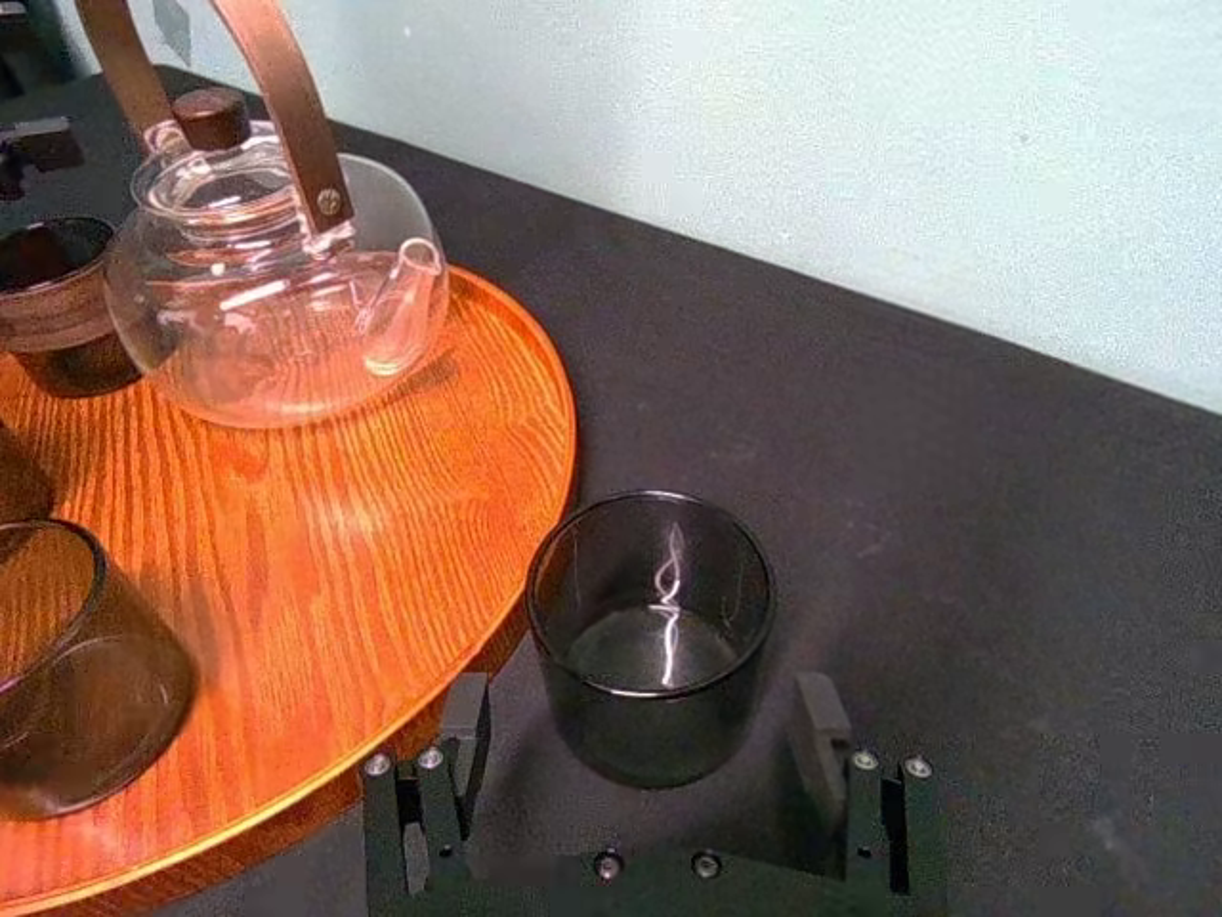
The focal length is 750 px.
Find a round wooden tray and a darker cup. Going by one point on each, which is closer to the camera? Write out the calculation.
Round wooden tray: at (333, 564), depth ≈ 27.8 cm
Darker cup: at (652, 583), depth ≈ 25.1 cm
Depths: 25.1 < 27.8
Closer: darker cup
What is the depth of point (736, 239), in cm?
41.8
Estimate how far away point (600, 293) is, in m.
0.40
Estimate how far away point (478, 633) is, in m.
0.25
